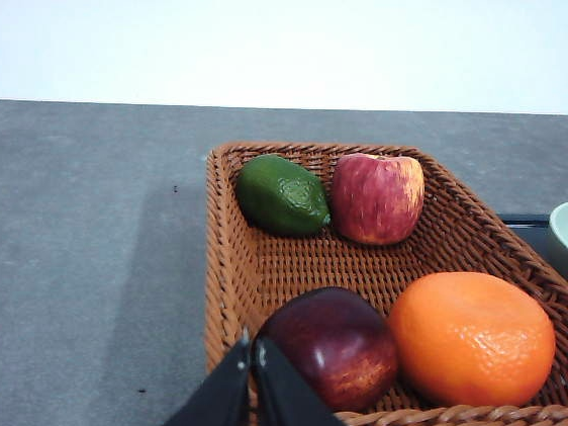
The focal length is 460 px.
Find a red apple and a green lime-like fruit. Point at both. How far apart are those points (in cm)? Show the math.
Red apple: pixel (378, 189), depth ≈ 33.2 cm
Green lime-like fruit: pixel (281, 196), depth ≈ 35.0 cm
Difference in the image plane ≈ 6.9 cm
Depth difference = 35.0 − 33.2 = 1.8 cm
Total distance = √(difference in the image plane² + depth difference²) = √(6.9² + 1.8²) = 7.1 cm
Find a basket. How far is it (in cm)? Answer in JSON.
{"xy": [257, 270], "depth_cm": 33.5}
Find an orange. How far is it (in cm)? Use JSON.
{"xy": [474, 339], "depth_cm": 20.8}
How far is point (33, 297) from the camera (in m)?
0.316
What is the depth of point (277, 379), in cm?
10.0
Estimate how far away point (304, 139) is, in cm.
61.3
